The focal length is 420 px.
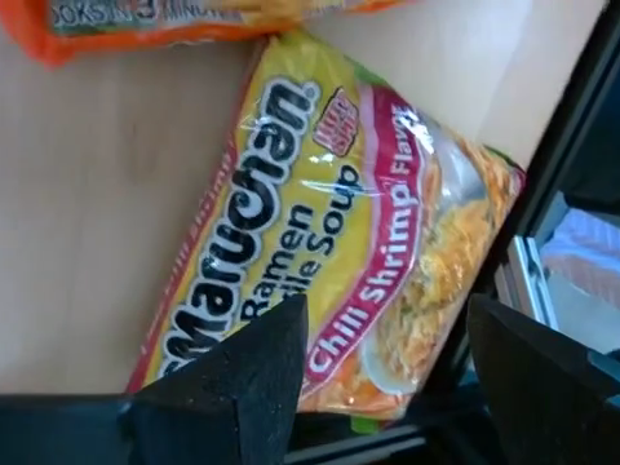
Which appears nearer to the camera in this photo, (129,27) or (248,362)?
(248,362)

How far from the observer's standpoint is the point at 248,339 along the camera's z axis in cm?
7.9

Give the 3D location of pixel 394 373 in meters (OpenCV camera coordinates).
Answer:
(0.034, 0.056, 0.162)

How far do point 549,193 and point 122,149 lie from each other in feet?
0.647

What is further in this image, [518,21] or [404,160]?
[518,21]

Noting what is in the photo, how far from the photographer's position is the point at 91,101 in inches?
4.41

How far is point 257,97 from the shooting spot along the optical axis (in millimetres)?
110

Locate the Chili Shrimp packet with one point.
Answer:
(344, 246)

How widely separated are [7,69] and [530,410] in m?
0.133

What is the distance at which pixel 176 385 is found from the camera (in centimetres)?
6.3

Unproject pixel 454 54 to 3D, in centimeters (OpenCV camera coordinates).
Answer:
(5.5, -6.8, 15.5)

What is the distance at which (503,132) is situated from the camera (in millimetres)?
187

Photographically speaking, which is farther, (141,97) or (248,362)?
(141,97)

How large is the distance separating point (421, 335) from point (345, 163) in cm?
8.0

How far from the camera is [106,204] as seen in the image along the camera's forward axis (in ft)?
0.410

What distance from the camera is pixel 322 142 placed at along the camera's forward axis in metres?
0.115

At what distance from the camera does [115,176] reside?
0.403 feet
